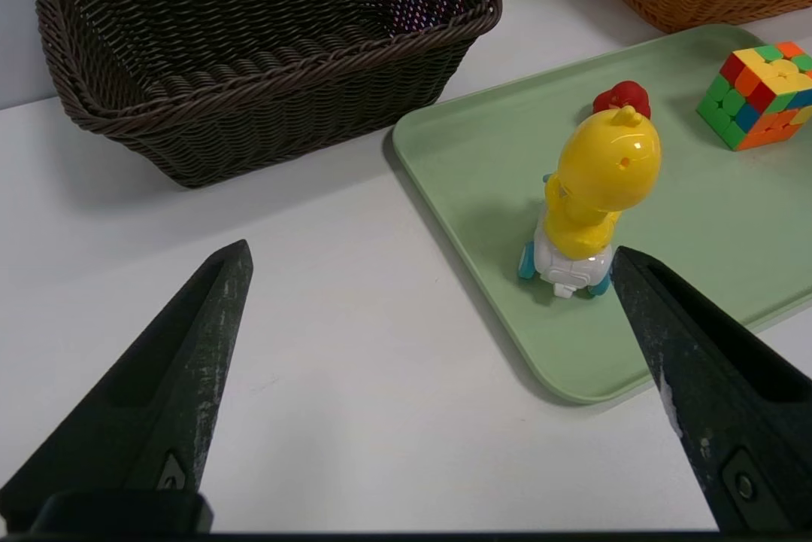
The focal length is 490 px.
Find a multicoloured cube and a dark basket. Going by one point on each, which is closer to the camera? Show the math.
Multicoloured cube: at (772, 85), depth ≈ 35.2 cm
Dark basket: at (228, 85), depth ≈ 28.6 cm
Comparison: 28.6 < 35.2
Closer to the camera: dark basket
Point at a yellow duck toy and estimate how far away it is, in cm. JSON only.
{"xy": [601, 181], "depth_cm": 24.6}
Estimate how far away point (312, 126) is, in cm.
36.2
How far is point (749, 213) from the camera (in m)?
0.36
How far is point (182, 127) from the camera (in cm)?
29.2
